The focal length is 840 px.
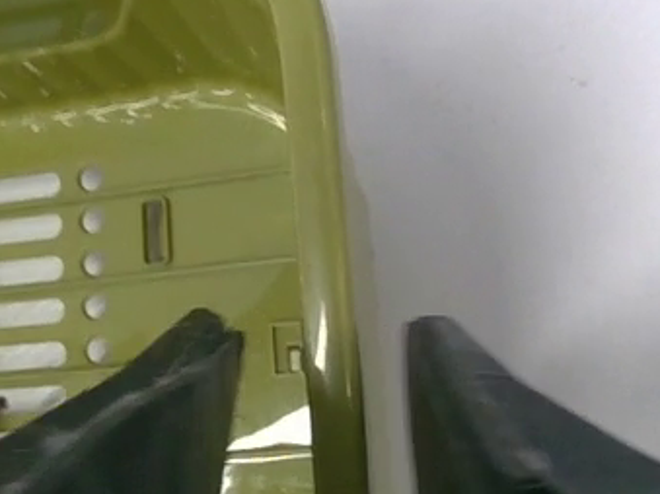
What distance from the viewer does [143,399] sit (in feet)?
0.326

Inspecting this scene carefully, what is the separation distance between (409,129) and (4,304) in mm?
162

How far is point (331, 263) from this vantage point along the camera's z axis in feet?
0.471

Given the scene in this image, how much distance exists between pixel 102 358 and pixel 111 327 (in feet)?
0.037

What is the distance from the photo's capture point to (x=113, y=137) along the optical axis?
0.309 meters

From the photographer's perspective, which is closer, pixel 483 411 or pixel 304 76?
pixel 483 411

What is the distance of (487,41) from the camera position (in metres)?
0.311

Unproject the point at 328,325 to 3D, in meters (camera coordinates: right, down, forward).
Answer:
(0.000, 0.013, 0.141)

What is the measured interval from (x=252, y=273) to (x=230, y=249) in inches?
0.45

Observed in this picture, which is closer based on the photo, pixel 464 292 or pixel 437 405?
pixel 437 405

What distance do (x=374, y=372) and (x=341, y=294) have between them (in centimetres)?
16.0

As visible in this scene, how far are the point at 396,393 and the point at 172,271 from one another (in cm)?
9.0

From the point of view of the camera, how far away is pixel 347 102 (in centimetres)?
31.7

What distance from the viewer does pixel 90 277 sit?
303 mm

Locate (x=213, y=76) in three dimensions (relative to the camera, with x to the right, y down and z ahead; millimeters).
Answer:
(-41, -60, 295)

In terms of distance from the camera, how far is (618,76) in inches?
11.88

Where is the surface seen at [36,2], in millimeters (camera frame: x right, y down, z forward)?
(-88, -73, 249)

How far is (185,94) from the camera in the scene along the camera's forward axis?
30.4cm

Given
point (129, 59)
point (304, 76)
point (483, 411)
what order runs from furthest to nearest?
point (129, 59) → point (304, 76) → point (483, 411)

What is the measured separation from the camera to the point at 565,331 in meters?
0.295

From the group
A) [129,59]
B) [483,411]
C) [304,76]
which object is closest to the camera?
[483,411]

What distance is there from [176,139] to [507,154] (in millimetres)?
121

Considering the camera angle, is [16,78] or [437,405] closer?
[437,405]
